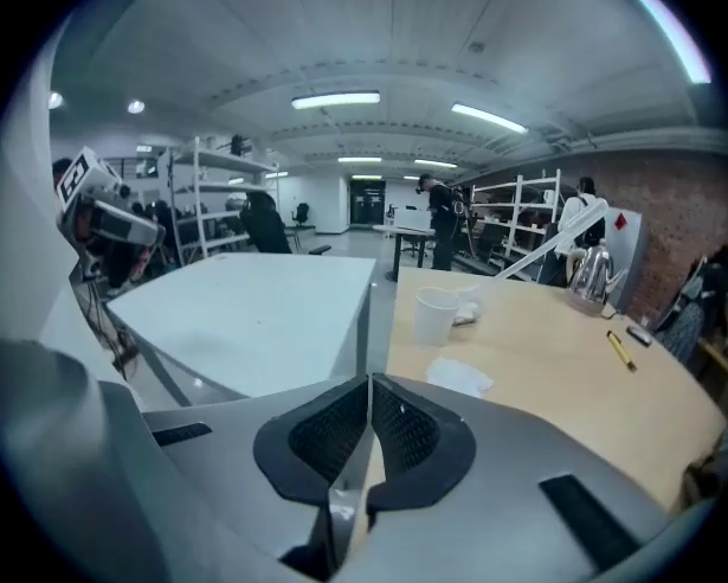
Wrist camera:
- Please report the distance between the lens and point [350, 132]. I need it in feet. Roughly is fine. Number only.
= 10
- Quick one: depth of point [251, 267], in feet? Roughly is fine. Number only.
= 2
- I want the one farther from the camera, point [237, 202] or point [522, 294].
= point [237, 202]
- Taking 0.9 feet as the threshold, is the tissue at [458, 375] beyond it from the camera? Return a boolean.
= False
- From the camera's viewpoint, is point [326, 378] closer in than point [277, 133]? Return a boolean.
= True
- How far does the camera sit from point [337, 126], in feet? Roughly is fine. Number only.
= 10
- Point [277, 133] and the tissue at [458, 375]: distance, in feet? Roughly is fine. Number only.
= 17
